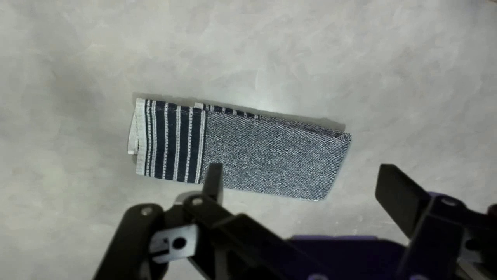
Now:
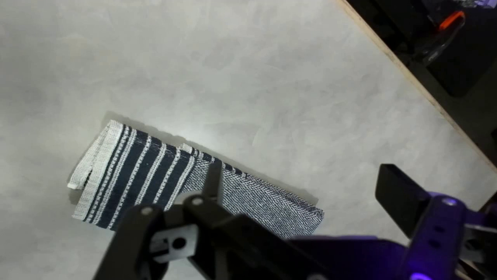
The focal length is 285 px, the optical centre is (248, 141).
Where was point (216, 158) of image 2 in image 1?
[226, 108]
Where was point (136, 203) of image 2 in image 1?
[175, 156]
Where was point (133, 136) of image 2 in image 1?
[154, 106]
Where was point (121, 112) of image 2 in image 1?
[142, 91]
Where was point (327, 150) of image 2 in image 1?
[335, 74]
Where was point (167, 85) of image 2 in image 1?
[166, 60]
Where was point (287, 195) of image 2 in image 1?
[306, 126]
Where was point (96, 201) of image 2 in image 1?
[148, 160]
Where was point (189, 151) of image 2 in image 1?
[201, 107]
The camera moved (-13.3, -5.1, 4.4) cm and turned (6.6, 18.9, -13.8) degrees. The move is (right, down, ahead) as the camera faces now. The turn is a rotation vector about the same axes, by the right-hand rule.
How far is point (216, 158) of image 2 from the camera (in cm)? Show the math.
In image 1: (226, 108)
Lens distortion: small
With the camera's turn undone = (226, 108) rotated by (-6.6, -18.9, 13.8) degrees = (132, 123)
Parallax in x = 132 - 216 = -84 px
Pixels from centre = 132 - 248 = -116 px
Depth = (focal length * move right - pixels from centre * move ahead) / parallax = (285 * (-13.3) - (-116) * 4.4) / (-84) = (-3790.5 - (-510.4)) / (-84) = -3280.1 / (-84) = 39.0 cm
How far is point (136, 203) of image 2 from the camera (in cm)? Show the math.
In image 1: (175, 156)
Lens distortion: small
With the camera's turn undone = (175, 156) rotated by (-6.6, -18.9, 13.8) degrees = (54, 161)
Parallax in x = 54 - 136 = -82 px
Pixels from centre = 54 - 248 = -194 px
Depth = (focal length * move right - pixels from centre * move ahead) / parallax = (285 * (-13.3) - (-194) * 4.4) / (-82) = (-3790.5 - (-853.6)) / (-82) = -2936.9 / (-82) = 35.8 cm
